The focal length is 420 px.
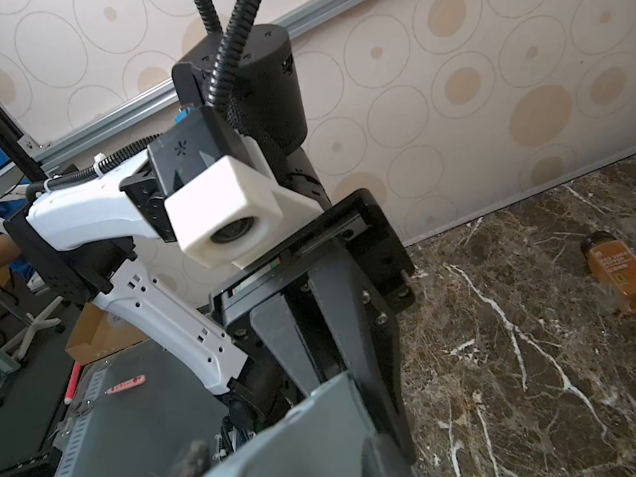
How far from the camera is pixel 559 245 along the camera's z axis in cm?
68.0

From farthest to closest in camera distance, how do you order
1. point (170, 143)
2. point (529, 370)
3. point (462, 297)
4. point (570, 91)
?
point (570, 91) → point (462, 297) → point (529, 370) → point (170, 143)

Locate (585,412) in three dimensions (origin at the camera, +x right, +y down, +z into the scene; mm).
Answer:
(300, 183, 512)

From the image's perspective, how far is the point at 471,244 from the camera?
2.455ft

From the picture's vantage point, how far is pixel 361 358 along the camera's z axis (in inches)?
7.07

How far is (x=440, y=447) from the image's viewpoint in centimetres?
54.4

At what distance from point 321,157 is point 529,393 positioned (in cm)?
45.2

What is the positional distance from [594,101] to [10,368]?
2996 millimetres

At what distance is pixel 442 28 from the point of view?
65.4 cm

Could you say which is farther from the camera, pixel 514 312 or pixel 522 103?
pixel 522 103

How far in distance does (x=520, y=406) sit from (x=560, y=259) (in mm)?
232

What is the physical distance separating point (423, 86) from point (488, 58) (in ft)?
0.347

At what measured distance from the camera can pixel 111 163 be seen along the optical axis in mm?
358

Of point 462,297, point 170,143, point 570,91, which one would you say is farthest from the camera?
point 570,91

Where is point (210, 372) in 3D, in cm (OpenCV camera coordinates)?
(-13.6, 15.5, 52.6)

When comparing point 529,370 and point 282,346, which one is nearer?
point 282,346

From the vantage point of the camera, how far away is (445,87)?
708mm

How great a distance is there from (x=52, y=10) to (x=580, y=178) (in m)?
0.880

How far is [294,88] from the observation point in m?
0.241

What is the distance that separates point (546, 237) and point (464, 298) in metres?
0.164

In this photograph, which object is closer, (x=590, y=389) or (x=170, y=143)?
(x=170, y=143)

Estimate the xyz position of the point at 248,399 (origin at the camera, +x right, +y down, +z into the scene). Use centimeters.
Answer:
(-8.9, 18.7, 53.2)

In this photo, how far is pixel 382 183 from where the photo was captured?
79.8cm
